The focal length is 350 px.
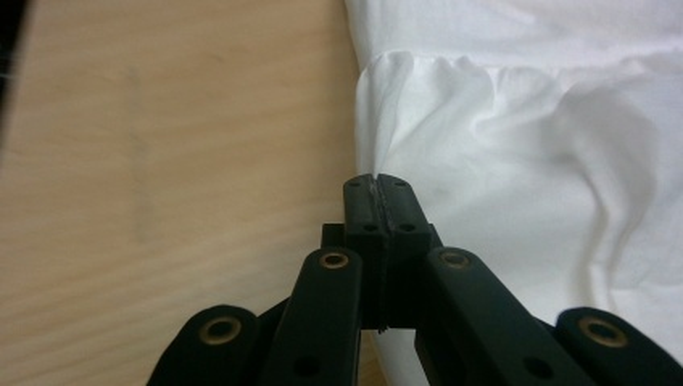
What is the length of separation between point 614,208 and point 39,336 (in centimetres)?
28.3

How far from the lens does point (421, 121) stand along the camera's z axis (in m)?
0.200

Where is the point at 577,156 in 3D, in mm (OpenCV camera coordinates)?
(133, -21, 196)

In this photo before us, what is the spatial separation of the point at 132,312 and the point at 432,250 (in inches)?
5.89

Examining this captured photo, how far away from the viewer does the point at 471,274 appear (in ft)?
0.225

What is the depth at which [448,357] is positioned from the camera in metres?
0.066

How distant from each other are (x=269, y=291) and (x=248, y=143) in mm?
94

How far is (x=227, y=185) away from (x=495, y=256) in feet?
0.480

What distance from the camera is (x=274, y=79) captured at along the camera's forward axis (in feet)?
0.805

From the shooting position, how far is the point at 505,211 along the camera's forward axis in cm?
18.0

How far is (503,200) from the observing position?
18.3 centimetres

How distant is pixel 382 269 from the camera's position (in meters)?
0.082

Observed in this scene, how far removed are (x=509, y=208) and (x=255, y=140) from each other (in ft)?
0.491

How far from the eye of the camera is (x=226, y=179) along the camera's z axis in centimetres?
20.0

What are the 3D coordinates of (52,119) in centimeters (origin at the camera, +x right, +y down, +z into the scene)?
(-19.3, -4.9, 23.1)

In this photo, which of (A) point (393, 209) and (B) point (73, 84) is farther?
(B) point (73, 84)

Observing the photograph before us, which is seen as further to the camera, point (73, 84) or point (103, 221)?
point (73, 84)

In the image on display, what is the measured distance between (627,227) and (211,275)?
0.681 ft

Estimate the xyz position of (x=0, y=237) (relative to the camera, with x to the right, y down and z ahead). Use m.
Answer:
(-0.180, 0.023, 0.183)

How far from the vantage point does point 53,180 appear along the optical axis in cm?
20.3

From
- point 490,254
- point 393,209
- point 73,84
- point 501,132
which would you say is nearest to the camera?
point 393,209

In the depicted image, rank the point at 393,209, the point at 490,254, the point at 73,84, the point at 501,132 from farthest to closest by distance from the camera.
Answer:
the point at 73,84 > the point at 501,132 > the point at 490,254 > the point at 393,209
